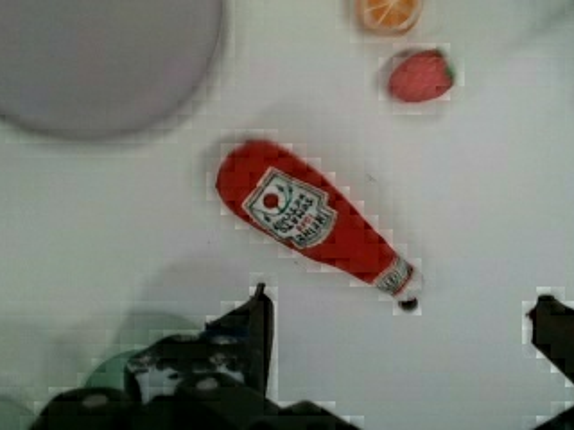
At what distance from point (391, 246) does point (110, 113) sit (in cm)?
26.9

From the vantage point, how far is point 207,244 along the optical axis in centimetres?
50.4

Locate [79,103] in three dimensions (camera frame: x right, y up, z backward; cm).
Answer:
(-16.9, 9.2, -45.4)

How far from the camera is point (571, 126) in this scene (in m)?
0.501

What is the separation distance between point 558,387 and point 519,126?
235 mm

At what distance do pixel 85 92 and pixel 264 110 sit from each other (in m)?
0.150

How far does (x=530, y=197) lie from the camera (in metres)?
0.500

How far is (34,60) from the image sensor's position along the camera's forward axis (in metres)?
0.444

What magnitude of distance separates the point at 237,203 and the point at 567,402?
0.336m

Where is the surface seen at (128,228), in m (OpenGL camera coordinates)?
(-0.141, -0.012, -0.495)

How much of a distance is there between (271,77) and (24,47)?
202mm

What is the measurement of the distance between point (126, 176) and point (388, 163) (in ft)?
0.774

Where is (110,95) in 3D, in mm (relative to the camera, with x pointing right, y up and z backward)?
(-145, 98, -455)

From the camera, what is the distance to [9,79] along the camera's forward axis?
17.60 inches

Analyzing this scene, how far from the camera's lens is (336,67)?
1.632 ft

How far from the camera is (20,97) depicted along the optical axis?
450mm

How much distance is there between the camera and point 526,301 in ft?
1.619

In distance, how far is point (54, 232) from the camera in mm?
497
